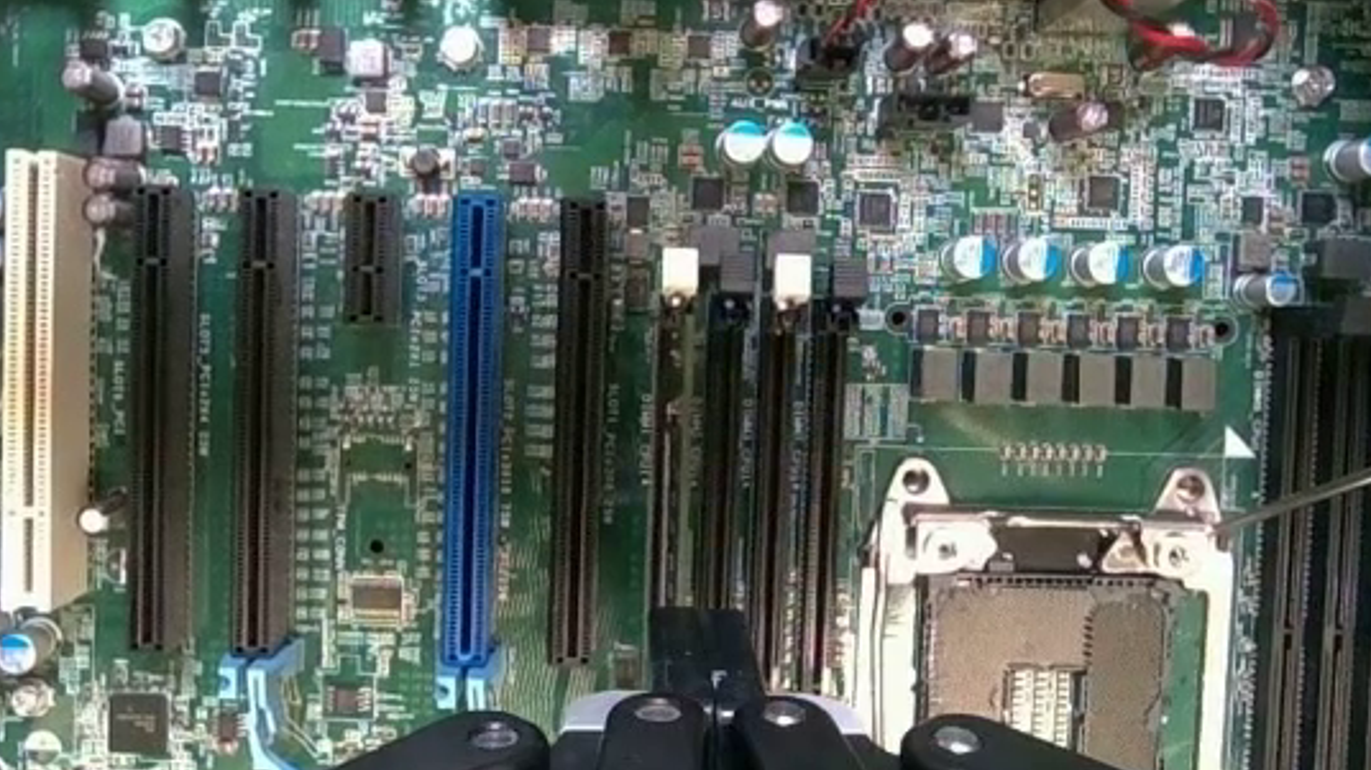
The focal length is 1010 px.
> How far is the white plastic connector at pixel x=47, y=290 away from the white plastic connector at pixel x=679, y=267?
~11.6 centimetres.
